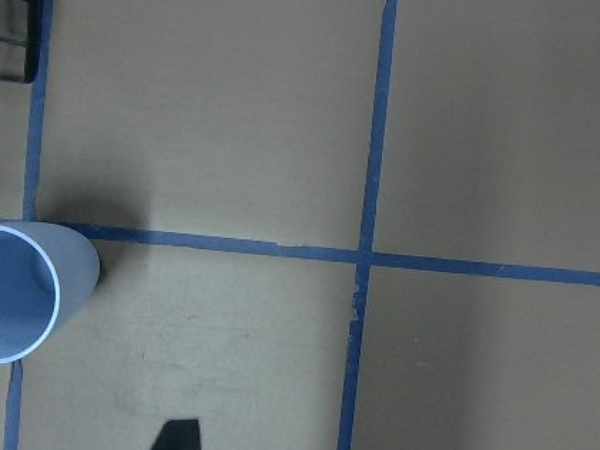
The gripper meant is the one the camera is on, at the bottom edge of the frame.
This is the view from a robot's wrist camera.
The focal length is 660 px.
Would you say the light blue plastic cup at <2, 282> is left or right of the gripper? left
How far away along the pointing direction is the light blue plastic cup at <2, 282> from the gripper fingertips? roughly 0.281 m
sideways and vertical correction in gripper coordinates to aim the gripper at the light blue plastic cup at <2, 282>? left 0.246 m / down 0.031 m
